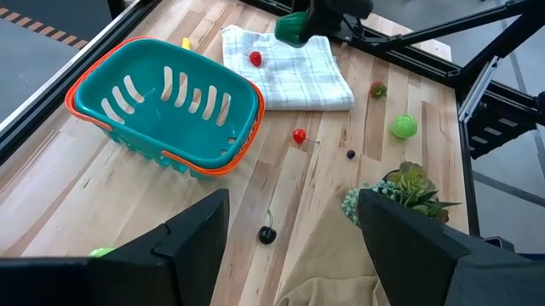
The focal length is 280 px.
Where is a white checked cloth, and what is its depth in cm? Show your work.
Pixel: (298, 79)
Edges: (224, 64), (343, 79)
Apparent size = sqrt((343 - 224)^2 + (79 - 64)^2) = 120 px
True size: about 24.5 cm
Depth = focal length * true size / apparent size = 280 * 24.5 / 120 = 57.2 cm
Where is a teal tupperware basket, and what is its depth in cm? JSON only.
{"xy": [171, 104], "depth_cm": 47.1}
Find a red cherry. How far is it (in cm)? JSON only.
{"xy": [254, 55], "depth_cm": 54.1}
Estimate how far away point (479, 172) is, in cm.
171.4
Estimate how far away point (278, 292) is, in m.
0.376
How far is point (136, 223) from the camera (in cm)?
37.5
